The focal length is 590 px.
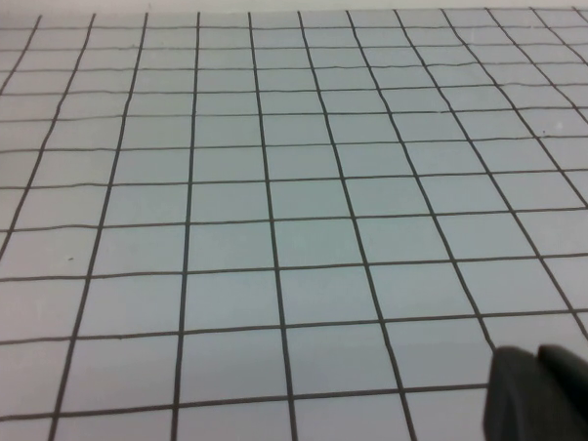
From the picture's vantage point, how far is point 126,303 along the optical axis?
0.915 feet

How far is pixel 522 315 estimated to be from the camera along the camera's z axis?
11.36 inches

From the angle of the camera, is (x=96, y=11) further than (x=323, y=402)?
Yes

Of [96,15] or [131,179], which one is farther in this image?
[96,15]

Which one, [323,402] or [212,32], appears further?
[212,32]

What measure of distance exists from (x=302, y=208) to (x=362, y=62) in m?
0.193

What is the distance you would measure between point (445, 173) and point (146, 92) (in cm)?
21.9

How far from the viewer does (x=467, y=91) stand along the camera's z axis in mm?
454

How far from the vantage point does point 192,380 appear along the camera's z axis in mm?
250

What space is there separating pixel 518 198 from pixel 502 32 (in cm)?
24.3

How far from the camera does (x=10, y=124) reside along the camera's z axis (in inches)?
15.21

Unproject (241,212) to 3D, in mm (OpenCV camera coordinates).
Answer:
(-30, -5, 334)

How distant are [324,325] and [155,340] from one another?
0.253ft

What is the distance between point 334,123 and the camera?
0.411 m

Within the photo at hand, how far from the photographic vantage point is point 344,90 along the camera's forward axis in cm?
44.6

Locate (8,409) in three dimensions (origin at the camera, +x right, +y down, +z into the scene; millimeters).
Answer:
(-113, 75, 235)

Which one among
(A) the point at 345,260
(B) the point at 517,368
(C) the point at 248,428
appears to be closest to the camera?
(B) the point at 517,368

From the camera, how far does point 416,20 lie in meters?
0.547

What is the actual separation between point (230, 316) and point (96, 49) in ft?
0.969

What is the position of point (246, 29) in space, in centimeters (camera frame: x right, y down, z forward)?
(-4.1, -16.6, 51.5)

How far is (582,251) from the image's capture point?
32.5 centimetres

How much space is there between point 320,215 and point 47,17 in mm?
334

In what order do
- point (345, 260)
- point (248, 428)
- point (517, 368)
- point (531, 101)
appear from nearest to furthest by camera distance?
point (517, 368), point (248, 428), point (345, 260), point (531, 101)
